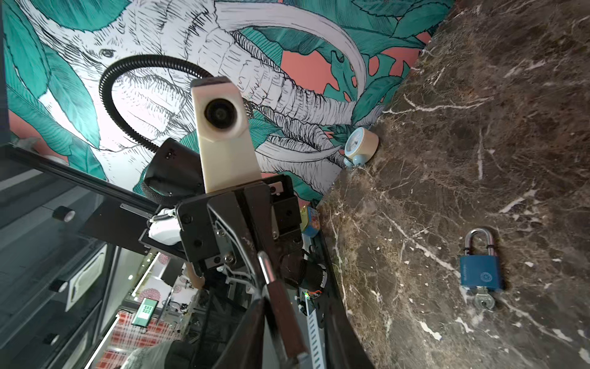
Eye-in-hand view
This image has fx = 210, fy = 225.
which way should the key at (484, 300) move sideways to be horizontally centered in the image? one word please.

left

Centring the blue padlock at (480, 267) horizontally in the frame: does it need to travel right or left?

left

